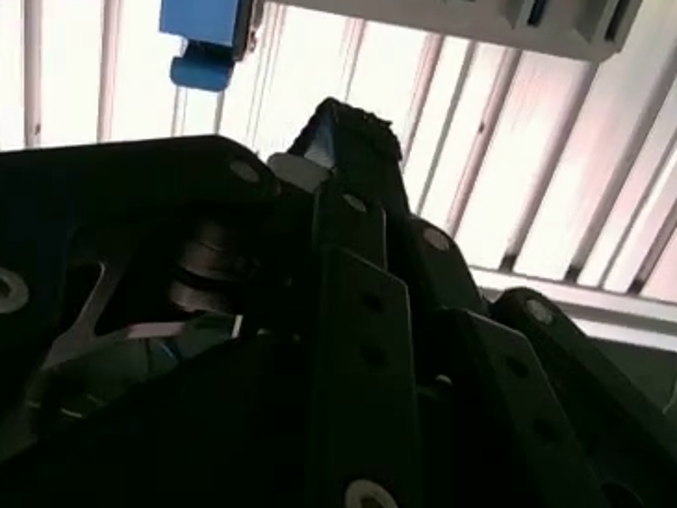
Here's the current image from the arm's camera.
Q1. The spot at pixel 167,130 — depth?
A1. About 38.9cm.

Q2. Of the two, the spot at pixel 293,308 and the spot at pixel 449,112, which one is farther back?
A2. Looks like the spot at pixel 449,112.

Q3. Which is further off, the spot at pixel 579,175 or the spot at pixel 651,329?
A3. I think the spot at pixel 651,329.

Q4. How far away does the spot at pixel 62,58 sit from the point where this was shot?
A4. 36.6cm from the camera.

Q5. i need the depth for the spot at pixel 568,127
A5. It's 38.9cm away.

Q6. Estimate, in the real 3D scene, the distance from the spot at pixel 568,127 to the spot at pixel 651,329.
A6. Somewhere around 15.6cm.

